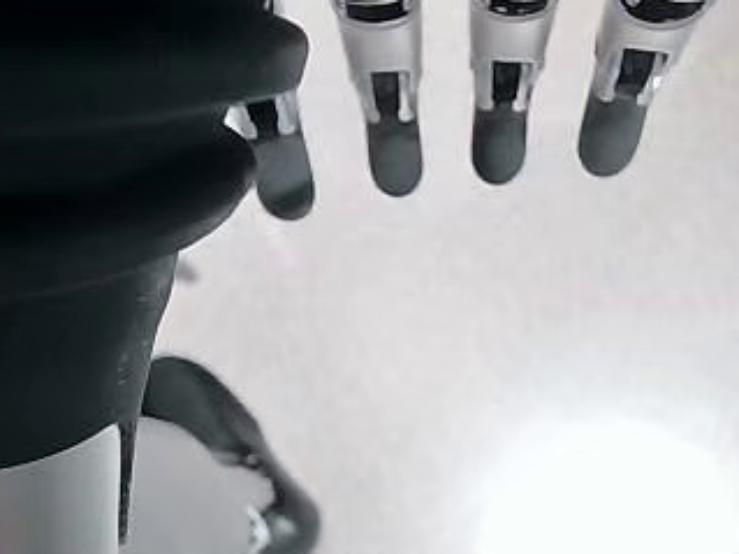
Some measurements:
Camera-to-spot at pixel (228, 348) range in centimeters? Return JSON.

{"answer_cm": 62.2}

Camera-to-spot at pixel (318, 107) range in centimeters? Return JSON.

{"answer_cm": 66.9}

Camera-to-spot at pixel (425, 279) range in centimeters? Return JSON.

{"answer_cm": 63.0}

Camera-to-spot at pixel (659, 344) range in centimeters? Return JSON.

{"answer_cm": 60.9}

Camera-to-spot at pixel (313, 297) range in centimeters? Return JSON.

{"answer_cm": 63.0}

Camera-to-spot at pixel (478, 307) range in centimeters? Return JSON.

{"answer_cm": 62.2}

